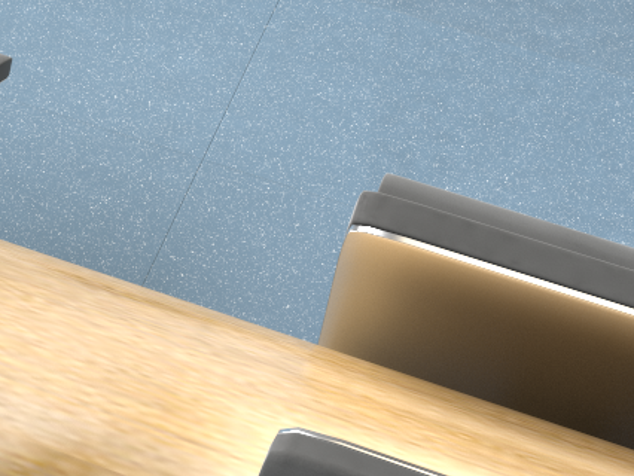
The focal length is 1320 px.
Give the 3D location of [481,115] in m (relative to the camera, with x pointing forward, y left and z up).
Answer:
(2.25, -0.27, 0.20)

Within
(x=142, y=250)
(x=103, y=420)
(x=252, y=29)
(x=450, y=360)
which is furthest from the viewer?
(x=252, y=29)

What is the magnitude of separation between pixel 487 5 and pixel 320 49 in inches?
13.7

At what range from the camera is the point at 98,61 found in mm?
2181

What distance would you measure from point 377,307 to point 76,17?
4.73 feet

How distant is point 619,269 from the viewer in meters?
0.82

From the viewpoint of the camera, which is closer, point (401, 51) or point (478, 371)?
point (478, 371)

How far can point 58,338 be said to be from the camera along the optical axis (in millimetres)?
841

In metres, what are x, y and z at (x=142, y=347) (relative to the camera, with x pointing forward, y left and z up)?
(0.85, 0.11, -0.07)

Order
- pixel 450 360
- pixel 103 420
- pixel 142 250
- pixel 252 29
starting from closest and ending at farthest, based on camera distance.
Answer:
pixel 103 420 → pixel 450 360 → pixel 142 250 → pixel 252 29

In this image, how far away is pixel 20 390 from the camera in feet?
2.69

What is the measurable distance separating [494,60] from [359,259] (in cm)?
154

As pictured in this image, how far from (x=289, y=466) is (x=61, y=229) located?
1.29 meters

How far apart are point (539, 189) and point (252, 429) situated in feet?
4.59

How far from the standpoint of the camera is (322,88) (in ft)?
7.30

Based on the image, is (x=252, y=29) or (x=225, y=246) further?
(x=252, y=29)

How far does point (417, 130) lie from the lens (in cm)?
220

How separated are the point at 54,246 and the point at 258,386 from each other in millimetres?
1118

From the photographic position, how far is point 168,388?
32.7 inches

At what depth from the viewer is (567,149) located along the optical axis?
7.30 ft

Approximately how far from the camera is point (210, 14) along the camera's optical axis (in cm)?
231

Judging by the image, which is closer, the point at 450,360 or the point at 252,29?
the point at 450,360

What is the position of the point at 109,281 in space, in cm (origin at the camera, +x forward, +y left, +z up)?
(91, 14, -3)
